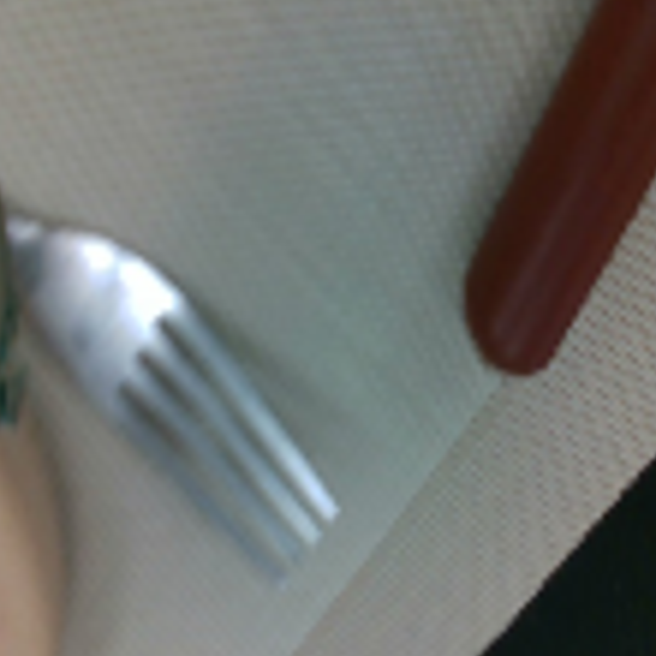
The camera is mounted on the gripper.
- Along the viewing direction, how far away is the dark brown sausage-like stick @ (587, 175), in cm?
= 11.4
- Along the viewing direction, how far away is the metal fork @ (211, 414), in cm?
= 14.1
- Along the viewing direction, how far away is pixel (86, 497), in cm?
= 15.1
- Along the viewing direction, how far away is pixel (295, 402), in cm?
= 13.9
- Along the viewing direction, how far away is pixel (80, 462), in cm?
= 14.7
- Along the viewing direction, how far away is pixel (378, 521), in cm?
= 15.2
